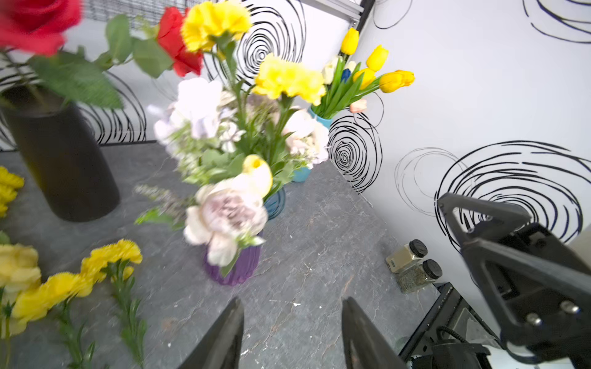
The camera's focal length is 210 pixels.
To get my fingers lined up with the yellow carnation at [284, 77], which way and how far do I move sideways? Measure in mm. left: 9 mm
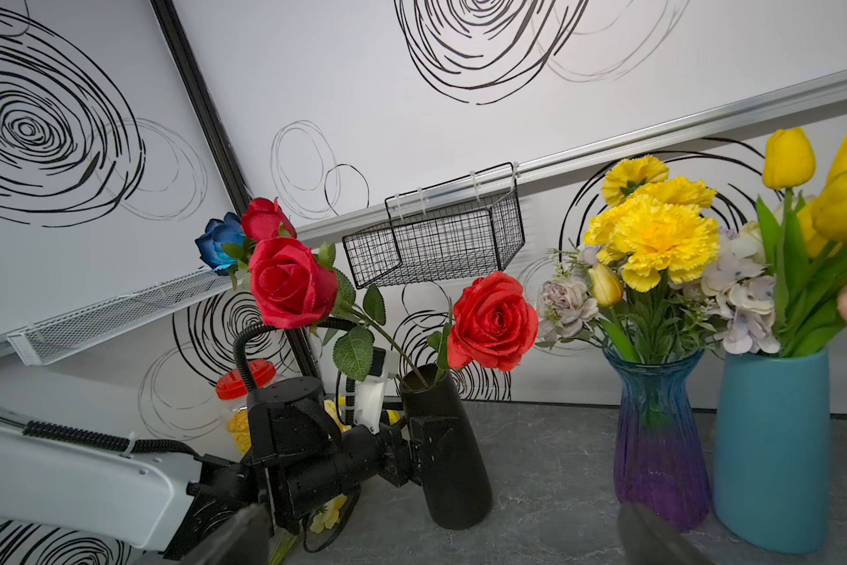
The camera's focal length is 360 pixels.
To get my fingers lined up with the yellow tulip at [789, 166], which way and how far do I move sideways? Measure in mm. right: 281 mm
